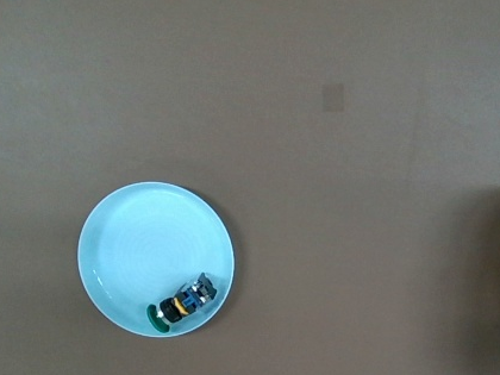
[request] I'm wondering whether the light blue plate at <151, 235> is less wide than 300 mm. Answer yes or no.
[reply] Yes.
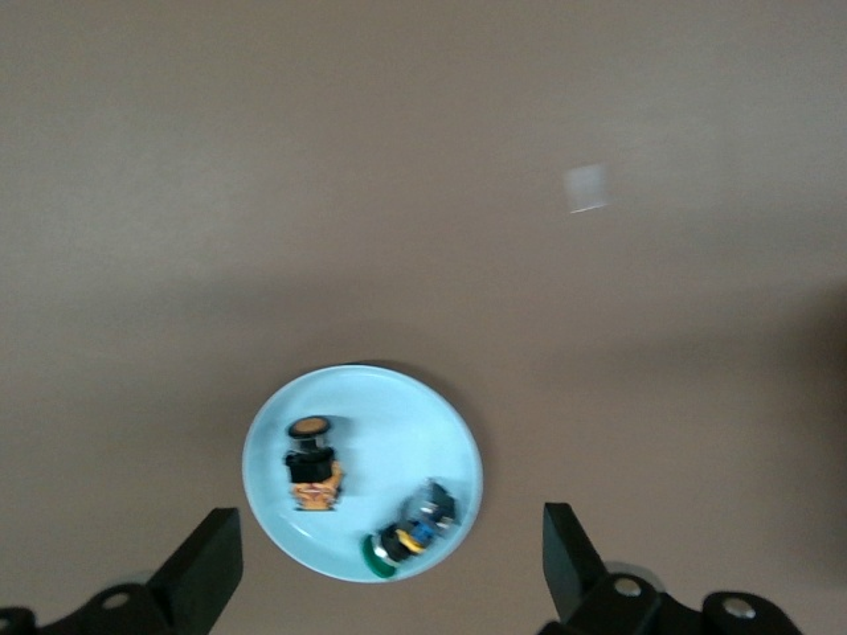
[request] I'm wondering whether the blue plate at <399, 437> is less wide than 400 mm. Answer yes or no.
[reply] Yes.
